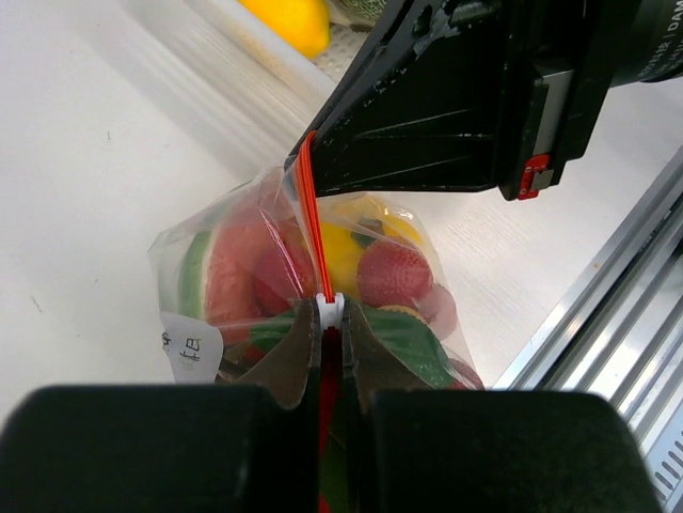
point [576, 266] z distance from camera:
382 millimeters
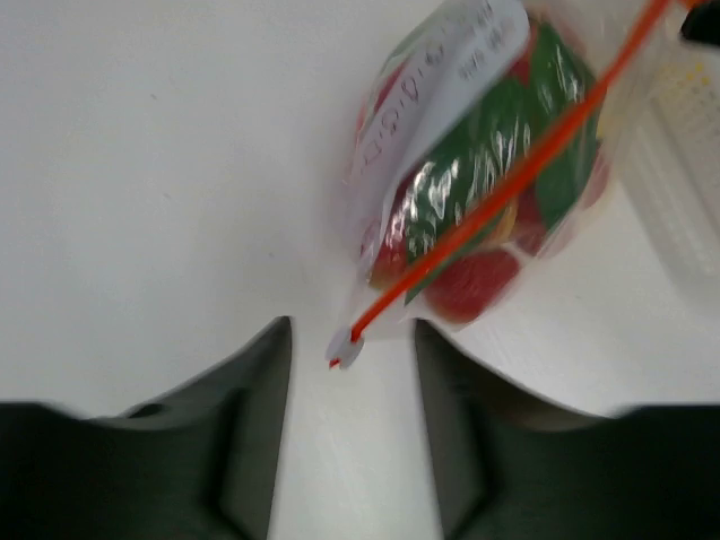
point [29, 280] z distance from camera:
383 millimeters
